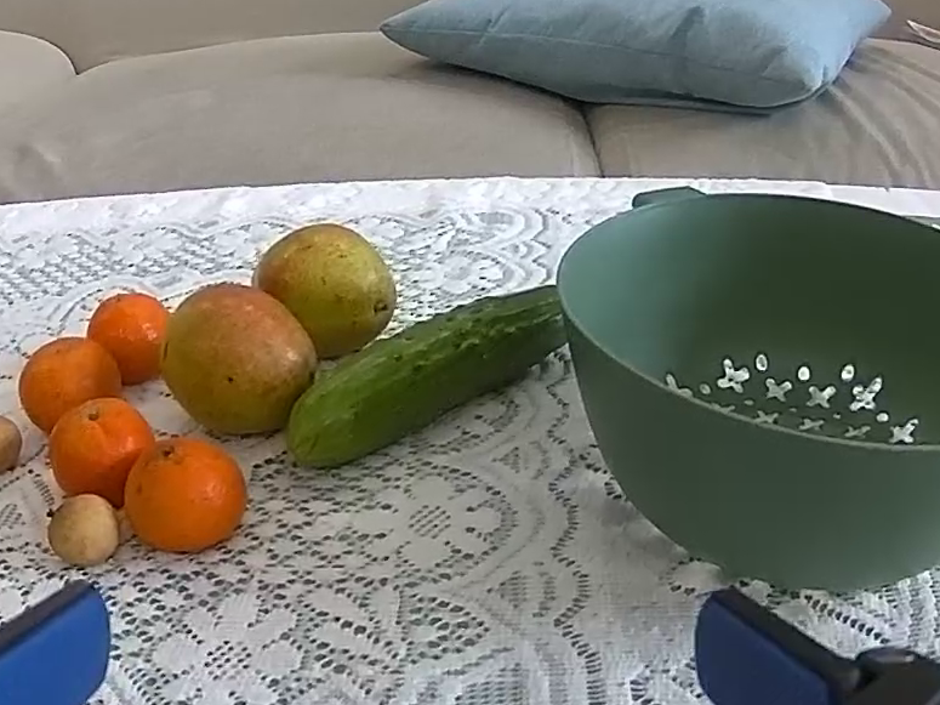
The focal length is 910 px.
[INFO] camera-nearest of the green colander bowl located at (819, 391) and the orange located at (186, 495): The orange
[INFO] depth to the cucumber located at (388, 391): 362 mm
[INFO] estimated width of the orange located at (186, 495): 44 mm
